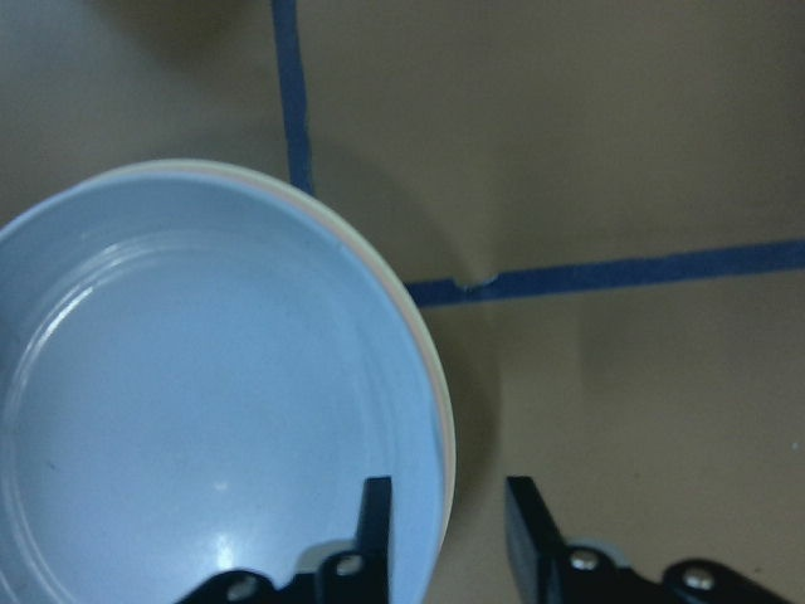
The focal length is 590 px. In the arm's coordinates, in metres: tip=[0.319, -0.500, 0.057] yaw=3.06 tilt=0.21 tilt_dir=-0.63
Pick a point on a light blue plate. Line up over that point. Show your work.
Light blue plate: pixel (216, 359)
Going straight down, the gripper lands at: (465, 455)
Gap right in the image ≈ -0.092 m
Gap up in the image ≈ 0.038 m
Image right, in the arm's axes = (cos(yaw), sin(yaw)) = (cos(3.06), sin(3.06)) = (-0.997, 0.082)
Image up, in the arm's axes = (-sin(yaw), cos(yaw)) = (-0.082, -0.997)
Move = gap right × image right + gap up × image up = -0.092 × (-0.997, 0.082) + 0.038 × (-0.082, -0.997) = (0.089, -0.045) m
Goal = tip + move = (0.319, -0.500) + (0.089, -0.045) = (0.408, -0.545) m
Distance to move = √(0.089² + (-0.045)²) = 0.100 m
Lined up before moving (within 0.02 m)? 0.100 ≥ 0.02, so no
